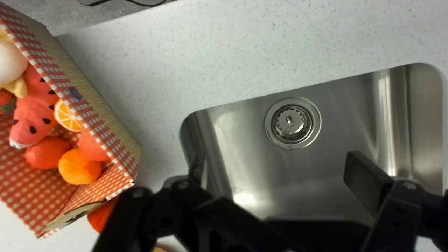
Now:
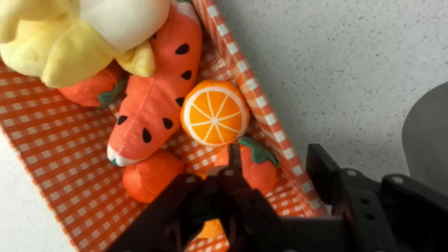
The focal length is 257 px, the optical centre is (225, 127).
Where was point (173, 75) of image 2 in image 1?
[42, 93]
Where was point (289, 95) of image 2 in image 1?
[122, 105]
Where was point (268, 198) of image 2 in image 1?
[113, 162]
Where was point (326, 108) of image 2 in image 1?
[142, 114]
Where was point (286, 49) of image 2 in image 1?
[117, 79]
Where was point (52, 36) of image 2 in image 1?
out of view
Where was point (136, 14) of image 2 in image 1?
[9, 68]
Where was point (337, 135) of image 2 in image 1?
[149, 129]
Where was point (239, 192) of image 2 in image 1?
on the gripper
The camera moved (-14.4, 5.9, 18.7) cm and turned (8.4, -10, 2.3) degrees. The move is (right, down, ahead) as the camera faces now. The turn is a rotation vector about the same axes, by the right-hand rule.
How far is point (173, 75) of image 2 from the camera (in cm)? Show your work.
Match in image 1: (42, 93)
Lens distortion: small
With the camera's turn undone = (42, 93) rotated by (-8.4, 10, -2.3) degrees = (103, 138)
Disparity in x = 103 − 173 = -70 px
Pixels from centre = 103 − 225 = -122 px
Depth = (focal length × move right − pixels from centre × move ahead) / disparity = (257 × (-14.4) − (-122) × 18.7) / (-70) = (-3700.8 − (-2281.4)) / (-70) = -1419.4 / (-70) = 20.3 cm
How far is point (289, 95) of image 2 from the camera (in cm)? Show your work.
Match in image 1: (122, 105)
Lens distortion: small
With the camera's turn undone = (122, 105) rotated by (-8.4, 10, -2.3) degrees = (171, 146)
Disparity in x = 171 − 289 = -118 px
Pixels from centre = 171 − 225 = -54 px
Depth = (focal length × move right − pixels from centre × move ahead) / disparity = (257 × (-14.4) − (-54) × 18.7) / (-118) = (-3700.8 − (-1009.8)) / (-118) = -2691 / (-118) = 22.8 cm
